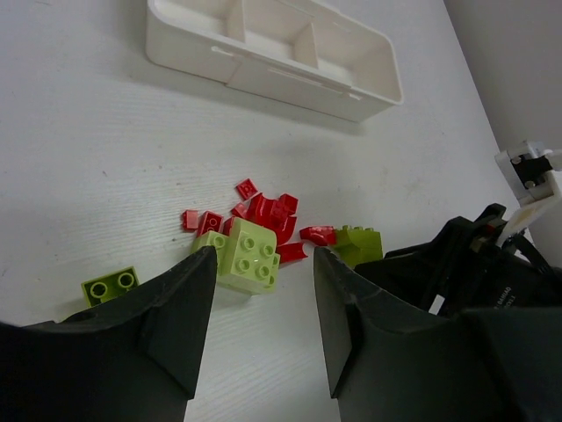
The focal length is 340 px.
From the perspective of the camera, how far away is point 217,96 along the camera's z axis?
1.098 feet

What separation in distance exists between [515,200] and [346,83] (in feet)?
1.552

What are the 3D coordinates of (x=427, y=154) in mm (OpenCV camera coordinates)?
(214, -91, 506)

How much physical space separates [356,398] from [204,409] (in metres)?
0.218

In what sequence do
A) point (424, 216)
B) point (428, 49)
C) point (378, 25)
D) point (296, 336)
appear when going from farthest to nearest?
1. point (428, 49)
2. point (378, 25)
3. point (424, 216)
4. point (296, 336)

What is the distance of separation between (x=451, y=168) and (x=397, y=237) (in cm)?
19.5

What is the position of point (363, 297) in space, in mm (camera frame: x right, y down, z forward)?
(21, 21, 90)

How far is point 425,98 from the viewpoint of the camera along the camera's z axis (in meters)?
0.547

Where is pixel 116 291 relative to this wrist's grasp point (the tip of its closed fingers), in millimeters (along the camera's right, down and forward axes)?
(-97, 30, 62)

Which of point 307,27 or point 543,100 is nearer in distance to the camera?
point 307,27

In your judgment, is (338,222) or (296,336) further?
(338,222)

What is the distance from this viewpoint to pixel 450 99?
1.943 ft

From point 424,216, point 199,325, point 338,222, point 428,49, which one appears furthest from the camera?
point 428,49

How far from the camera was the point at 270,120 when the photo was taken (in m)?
0.363

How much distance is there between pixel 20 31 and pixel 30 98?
55mm

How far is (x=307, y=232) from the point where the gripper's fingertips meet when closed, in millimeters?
190

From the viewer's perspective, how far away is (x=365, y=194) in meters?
0.412

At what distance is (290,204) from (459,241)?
15.4cm

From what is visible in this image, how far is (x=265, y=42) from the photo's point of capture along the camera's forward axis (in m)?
0.384

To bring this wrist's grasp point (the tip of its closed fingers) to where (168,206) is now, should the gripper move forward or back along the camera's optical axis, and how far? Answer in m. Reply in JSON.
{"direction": "forward", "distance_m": 0.132}

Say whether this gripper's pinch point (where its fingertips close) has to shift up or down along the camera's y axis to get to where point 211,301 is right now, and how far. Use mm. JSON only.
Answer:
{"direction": "down", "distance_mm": 19}

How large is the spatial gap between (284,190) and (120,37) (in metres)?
0.201

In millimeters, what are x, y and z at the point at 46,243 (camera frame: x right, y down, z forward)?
(-160, 18, 231)

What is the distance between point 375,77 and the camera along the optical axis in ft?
1.401

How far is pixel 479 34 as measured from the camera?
0.677m

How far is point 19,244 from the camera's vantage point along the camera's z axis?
0.731ft

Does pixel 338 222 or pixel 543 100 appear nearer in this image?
pixel 338 222
